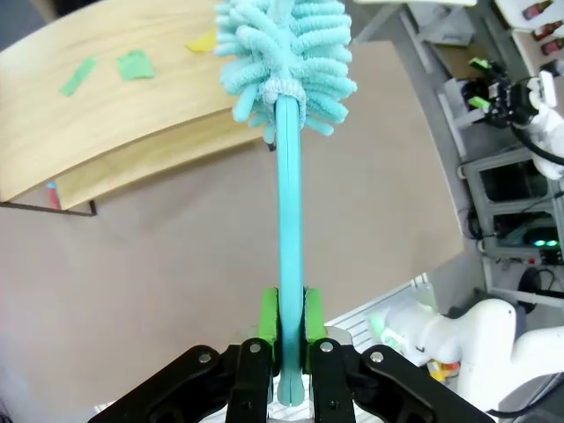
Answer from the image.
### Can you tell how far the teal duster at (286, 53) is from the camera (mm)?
Somewhere near 120 millimetres.

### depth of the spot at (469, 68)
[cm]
185.8 centimetres from the camera.

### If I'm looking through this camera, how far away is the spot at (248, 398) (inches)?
About 3.2 inches.

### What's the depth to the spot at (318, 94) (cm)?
13.5 centimetres.

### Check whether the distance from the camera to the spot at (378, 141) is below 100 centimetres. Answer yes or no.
Yes.

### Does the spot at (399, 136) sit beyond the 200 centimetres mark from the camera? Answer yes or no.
No.

